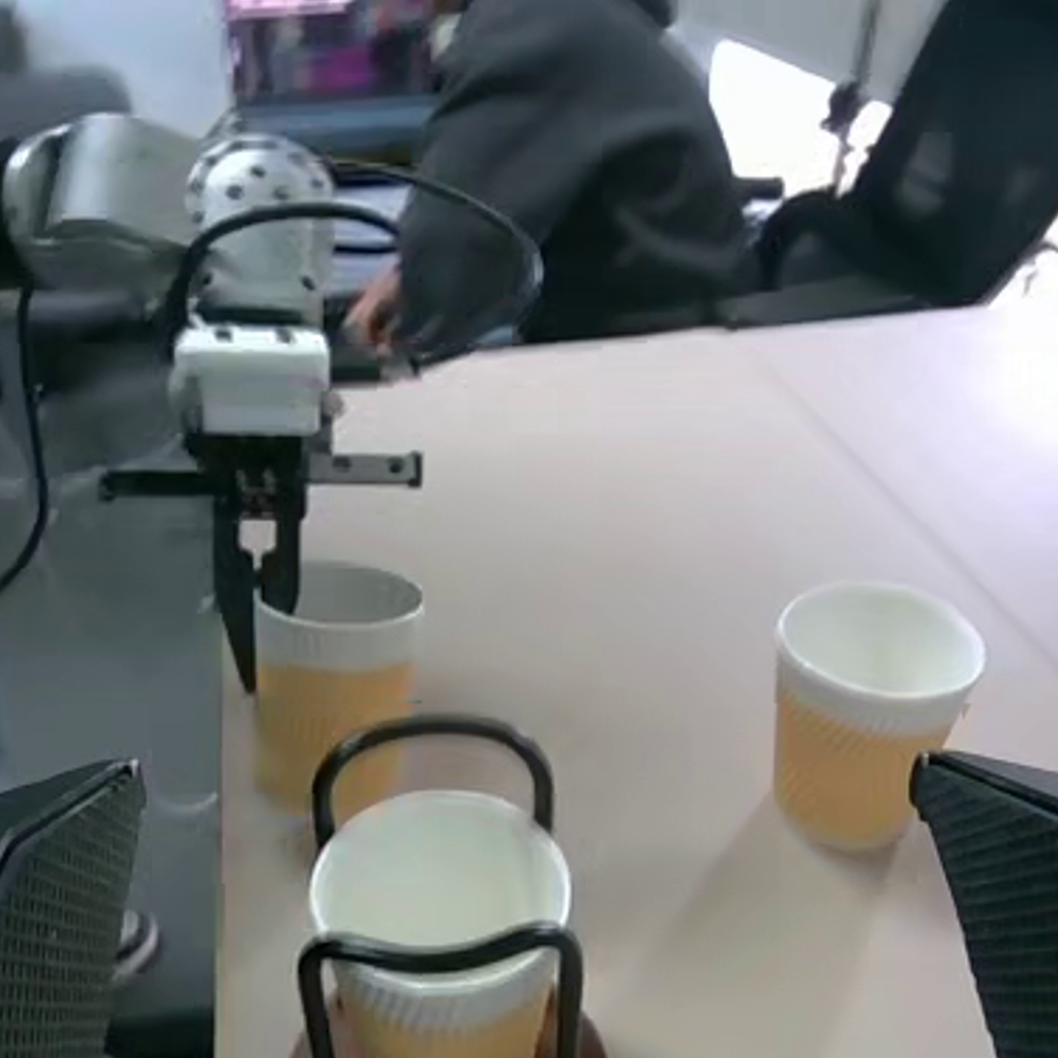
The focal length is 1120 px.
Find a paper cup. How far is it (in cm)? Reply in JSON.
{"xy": [882, 665], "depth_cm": 42.8}
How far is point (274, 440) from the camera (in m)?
0.412
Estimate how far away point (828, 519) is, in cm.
62.7
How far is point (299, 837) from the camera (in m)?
0.448
